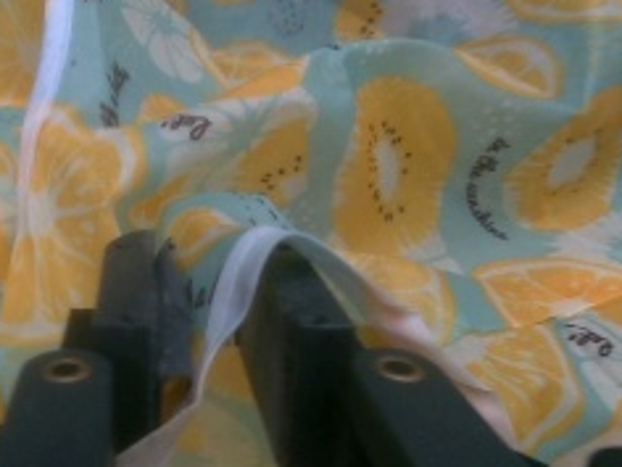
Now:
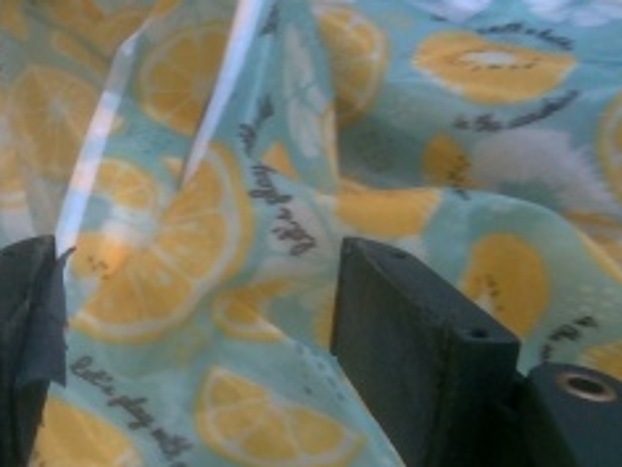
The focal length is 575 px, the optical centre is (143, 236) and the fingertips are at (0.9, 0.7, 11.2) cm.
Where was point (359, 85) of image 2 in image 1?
out of view
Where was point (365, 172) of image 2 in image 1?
[275, 38]
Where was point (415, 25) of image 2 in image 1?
out of view
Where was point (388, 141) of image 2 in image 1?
[303, 1]
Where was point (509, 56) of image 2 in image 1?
out of view
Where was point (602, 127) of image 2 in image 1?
out of view
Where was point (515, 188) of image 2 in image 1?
[423, 26]
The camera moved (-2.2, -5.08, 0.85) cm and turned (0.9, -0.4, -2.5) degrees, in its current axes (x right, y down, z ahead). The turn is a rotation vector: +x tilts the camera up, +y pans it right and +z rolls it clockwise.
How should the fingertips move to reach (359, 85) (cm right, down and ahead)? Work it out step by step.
In image 1: out of view, so can't triangulate
Estimated depth: about 21.5 cm
Right of the camera = (x - centre x) * depth / focal length = (359 - 143) * 21.5 / 575 = 8.1 cm
Down from the camera = (y - centre y) * depth / focal length = (85 - 236) * 21.5 / 575 = -5.6 cm
Offset = (right, down, depth) - fingertips = (8.1, -5.6, 21.5) - (0.9, 0.7, 11.2) = (7.2, -6.3, 10.3) cm
Is that point where the fingertips would close? no
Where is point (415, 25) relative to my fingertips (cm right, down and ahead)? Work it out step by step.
In image 1: out of view, so can't triangulate
Estimated depth: about 22.2 cm
Right of the camera: about 10.6 cm
Down from the camera: about -8.3 cm
Offset = (right, down, depth) - fingertips = (10.6, -8.3, 22.2) - (0.9, 0.7, 11.2) = (9.7, -9.0, 11.0) cm
Is that point where the fingertips would close? no
